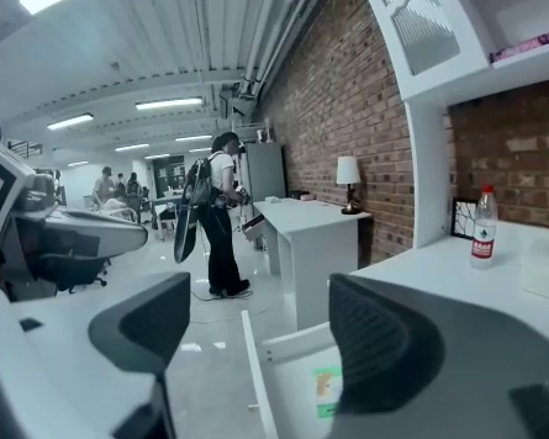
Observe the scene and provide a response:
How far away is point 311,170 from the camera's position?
76.39 inches

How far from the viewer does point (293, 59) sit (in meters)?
1.689

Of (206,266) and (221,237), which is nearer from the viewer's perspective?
(221,237)

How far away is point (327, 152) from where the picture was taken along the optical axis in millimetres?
1565

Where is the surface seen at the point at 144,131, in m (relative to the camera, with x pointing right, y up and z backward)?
(-2.870, 1.886, -3.244)

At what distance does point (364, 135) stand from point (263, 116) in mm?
2826

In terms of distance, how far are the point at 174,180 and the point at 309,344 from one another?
4.051 m

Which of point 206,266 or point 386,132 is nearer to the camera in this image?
point 386,132

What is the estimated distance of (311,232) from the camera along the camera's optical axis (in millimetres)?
1109

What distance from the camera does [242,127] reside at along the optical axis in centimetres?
282.7

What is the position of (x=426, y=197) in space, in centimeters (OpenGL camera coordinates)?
(53.4, 5.6, -57.0)

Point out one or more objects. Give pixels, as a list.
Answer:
- drawer (263,402)

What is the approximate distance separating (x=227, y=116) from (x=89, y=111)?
303.5 cm

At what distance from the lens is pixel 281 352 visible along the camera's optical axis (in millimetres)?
489

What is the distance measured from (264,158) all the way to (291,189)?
0.581 meters

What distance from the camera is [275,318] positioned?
141.6cm

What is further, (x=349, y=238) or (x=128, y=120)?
(x=128, y=120)

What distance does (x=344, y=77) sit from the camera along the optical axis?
1.076 metres
